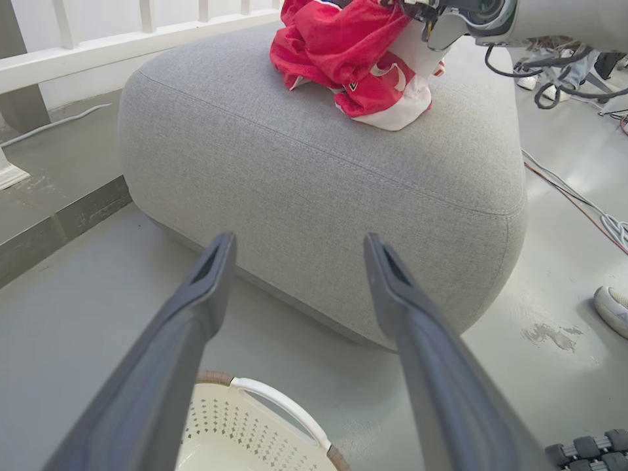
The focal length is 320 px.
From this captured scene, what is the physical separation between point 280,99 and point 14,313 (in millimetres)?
493

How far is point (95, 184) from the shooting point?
1.785ft

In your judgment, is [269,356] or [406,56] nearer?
[406,56]

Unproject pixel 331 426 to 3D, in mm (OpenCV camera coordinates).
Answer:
(24, 263, 444)

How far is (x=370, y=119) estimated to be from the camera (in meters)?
0.330

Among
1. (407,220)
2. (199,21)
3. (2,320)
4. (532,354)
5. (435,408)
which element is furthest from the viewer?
(199,21)

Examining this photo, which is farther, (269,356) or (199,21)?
(199,21)

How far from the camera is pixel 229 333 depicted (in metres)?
0.494

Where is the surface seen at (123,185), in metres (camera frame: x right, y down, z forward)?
(-0.373, -0.098, 0.590)

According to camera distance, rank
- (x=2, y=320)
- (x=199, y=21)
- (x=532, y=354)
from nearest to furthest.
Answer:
(x=2, y=320), (x=532, y=354), (x=199, y=21)

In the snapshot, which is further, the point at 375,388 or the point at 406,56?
the point at 375,388

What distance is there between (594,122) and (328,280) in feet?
7.612

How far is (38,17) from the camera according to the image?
590 millimetres

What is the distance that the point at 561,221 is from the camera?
0.961m

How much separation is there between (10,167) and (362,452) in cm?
72.7

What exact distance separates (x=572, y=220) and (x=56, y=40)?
4.532 ft

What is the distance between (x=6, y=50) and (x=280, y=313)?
0.753 metres

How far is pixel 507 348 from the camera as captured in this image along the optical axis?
603 millimetres

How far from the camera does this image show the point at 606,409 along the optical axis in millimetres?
557

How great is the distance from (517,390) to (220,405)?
0.493 meters

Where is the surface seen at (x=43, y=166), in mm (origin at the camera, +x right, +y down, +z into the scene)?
(-511, -131, 547)

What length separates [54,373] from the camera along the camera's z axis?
0.392m

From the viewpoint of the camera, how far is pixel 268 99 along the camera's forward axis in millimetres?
348
